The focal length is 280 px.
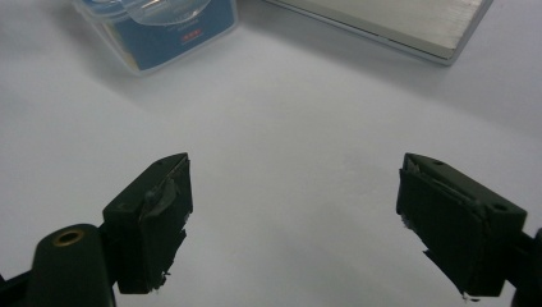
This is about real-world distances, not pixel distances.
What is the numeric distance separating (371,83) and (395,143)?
5.8 centimetres

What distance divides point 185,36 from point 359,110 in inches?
6.31

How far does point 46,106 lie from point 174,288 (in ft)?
0.634

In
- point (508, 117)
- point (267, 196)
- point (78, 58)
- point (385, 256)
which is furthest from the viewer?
point (78, 58)

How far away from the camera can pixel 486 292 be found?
6.7cm

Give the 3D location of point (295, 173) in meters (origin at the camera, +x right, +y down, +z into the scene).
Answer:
(0.017, 0.014, 0.188)

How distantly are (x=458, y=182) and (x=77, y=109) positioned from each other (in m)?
0.266

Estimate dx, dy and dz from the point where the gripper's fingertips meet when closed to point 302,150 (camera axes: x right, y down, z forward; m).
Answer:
(0.014, -0.009, 0.085)

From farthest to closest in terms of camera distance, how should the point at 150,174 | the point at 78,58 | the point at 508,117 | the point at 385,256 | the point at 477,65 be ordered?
the point at 78,58
the point at 477,65
the point at 508,117
the point at 385,256
the point at 150,174

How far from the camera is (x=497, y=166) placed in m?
0.182

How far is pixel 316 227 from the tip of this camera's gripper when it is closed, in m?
0.071

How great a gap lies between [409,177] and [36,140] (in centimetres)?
26.0

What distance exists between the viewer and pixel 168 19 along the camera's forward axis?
21.3cm

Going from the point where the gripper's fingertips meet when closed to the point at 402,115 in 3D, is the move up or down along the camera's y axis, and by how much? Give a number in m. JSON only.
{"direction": "up", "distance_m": 0.035}

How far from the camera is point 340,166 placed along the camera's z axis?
0.619 feet

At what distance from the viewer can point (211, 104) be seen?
22.5 cm

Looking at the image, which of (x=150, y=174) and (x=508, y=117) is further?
(x=508, y=117)

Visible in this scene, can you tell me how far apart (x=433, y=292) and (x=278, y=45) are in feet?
0.722

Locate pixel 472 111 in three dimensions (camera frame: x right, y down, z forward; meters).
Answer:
(0.150, -0.031, 0.205)

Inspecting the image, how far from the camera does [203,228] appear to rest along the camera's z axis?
0.568 ft

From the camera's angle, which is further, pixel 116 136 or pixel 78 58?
pixel 78 58

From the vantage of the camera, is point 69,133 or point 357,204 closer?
point 357,204

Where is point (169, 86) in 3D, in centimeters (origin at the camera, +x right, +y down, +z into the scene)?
(-8.7, -5.7, 23.8)

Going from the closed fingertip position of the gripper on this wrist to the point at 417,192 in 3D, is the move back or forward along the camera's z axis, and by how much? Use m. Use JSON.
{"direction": "back", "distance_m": 0.027}

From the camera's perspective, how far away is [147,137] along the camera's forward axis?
212mm

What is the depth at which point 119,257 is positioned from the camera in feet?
0.220

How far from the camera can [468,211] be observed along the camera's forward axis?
0.217 feet
